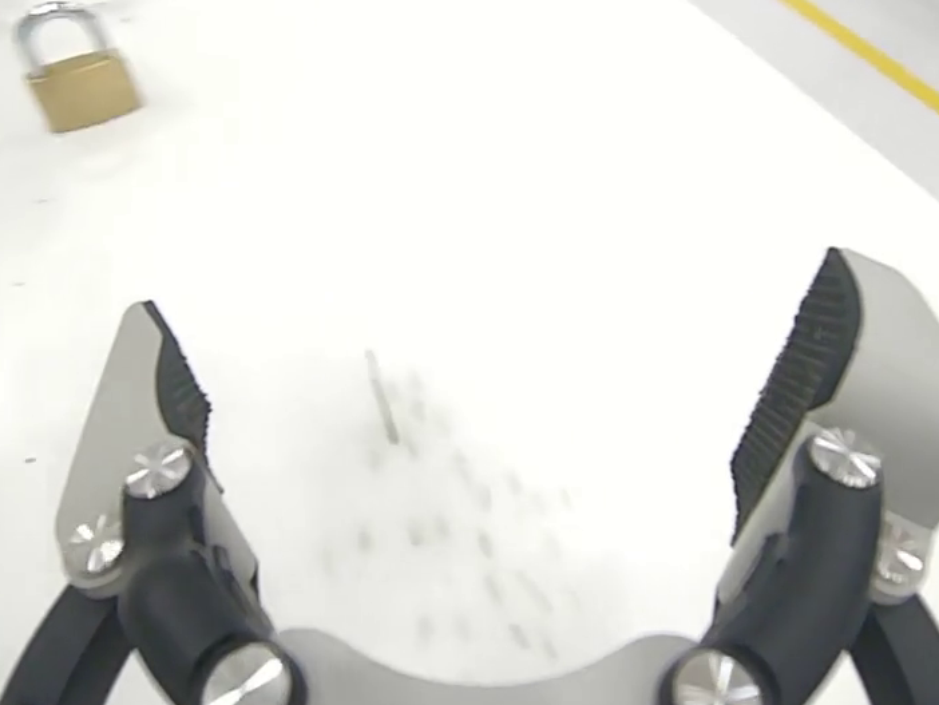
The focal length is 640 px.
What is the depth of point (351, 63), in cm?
36.5
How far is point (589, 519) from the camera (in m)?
0.226
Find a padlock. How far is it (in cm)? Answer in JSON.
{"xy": [82, 90], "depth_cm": 30.4}
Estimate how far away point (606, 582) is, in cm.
21.4
